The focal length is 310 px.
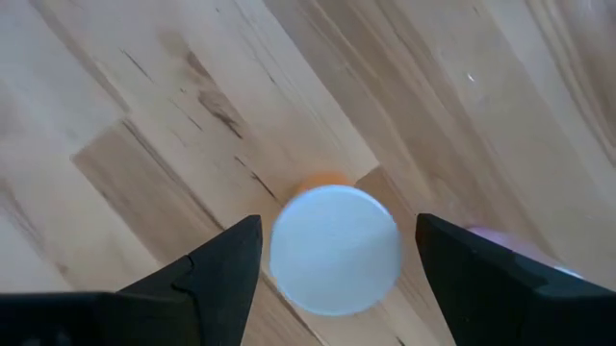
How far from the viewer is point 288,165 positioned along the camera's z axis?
170 millimetres

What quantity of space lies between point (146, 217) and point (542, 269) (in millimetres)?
178

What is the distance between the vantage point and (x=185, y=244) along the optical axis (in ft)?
0.579

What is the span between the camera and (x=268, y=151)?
0.552 feet

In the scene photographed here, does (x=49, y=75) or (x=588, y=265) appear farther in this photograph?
(x=588, y=265)

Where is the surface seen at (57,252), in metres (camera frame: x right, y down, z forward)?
(-0.146, 0.044, 0.175)

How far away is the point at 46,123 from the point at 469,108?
0.737 ft

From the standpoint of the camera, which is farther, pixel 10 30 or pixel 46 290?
pixel 46 290

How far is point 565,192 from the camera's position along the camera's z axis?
6.92 inches

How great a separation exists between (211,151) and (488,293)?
0.142m

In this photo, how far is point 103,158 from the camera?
16.7 cm

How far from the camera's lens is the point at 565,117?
0.553 ft

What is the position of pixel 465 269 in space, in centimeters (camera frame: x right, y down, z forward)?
(3.8, 2.4, 7.7)

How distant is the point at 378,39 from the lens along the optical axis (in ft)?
0.524

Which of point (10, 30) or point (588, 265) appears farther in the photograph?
point (588, 265)

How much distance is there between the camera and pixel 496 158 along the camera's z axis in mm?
172

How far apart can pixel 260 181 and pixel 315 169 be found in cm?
3.1

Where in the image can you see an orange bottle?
[334, 249]
